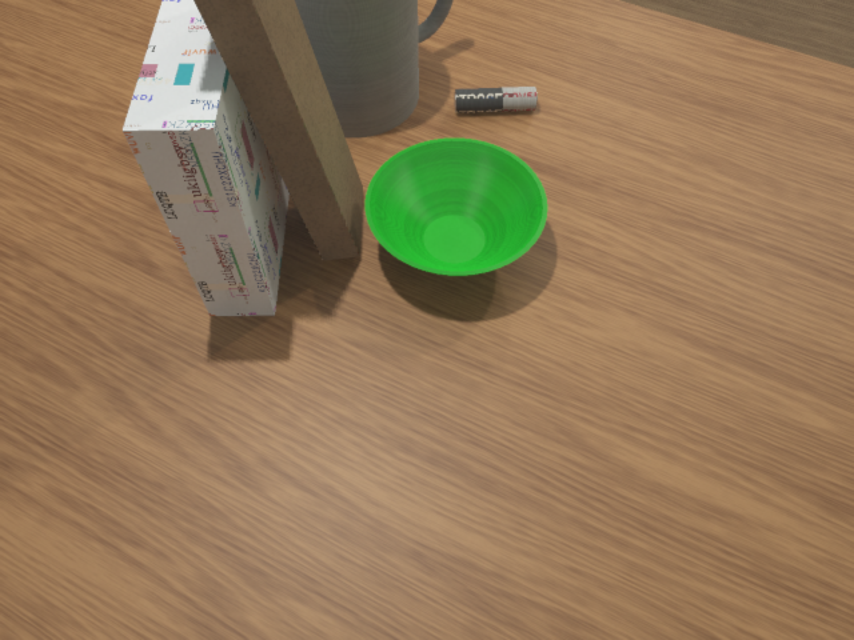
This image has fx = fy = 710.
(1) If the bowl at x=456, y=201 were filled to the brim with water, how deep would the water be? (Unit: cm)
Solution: about 3.0 cm
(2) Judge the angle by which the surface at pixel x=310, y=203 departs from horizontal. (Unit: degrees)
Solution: about 90°
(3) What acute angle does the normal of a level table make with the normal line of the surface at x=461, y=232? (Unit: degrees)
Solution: about 0°
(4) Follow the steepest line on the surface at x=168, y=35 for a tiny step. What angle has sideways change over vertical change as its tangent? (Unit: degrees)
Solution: about 90°
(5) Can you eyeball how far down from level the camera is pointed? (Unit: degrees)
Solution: about 57°
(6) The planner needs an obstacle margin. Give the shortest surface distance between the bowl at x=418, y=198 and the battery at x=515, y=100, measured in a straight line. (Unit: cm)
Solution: about 5.7 cm
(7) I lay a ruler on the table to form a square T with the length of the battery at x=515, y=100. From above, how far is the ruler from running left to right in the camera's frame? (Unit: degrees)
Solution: about 87°
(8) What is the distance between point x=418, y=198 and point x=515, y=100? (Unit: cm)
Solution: about 10.1 cm
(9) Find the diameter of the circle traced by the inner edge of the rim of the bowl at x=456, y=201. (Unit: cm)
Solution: about 8.9 cm
